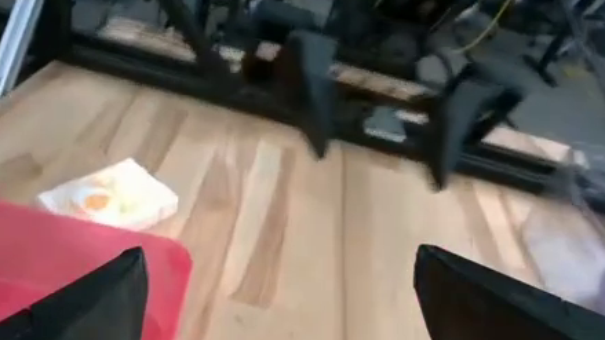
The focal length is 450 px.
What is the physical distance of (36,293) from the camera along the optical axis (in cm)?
27.5

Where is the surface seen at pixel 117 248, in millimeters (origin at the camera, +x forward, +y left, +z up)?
(263, 113, -48)

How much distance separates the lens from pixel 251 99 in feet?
1.811

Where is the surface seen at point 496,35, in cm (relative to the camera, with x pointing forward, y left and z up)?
(436.9, -173.6, 121.1)

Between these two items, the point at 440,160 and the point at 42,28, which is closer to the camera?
the point at 440,160

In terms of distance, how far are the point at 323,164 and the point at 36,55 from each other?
1.201ft

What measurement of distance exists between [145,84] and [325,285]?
0.341 m

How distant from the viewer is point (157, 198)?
0.365 meters

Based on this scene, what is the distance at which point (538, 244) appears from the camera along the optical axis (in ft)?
1.568

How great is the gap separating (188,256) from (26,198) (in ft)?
0.588

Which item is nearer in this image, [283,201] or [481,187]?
[283,201]

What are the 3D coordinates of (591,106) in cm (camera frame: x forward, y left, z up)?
(361.6, -212.3, 45.9)

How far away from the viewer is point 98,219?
32.9cm

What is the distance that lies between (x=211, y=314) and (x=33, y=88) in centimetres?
34.1

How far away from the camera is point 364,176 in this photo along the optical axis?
51.5cm

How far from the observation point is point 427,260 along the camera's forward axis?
0.104 meters

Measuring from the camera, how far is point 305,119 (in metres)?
0.274

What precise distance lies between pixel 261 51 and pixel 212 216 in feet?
0.518

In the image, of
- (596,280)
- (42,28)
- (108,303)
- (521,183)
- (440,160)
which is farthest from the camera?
(521,183)

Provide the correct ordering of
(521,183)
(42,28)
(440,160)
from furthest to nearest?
1. (521,183)
2. (42,28)
3. (440,160)

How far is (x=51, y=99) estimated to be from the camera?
18.20 inches

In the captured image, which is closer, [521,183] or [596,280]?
[596,280]

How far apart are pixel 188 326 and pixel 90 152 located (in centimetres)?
21.2
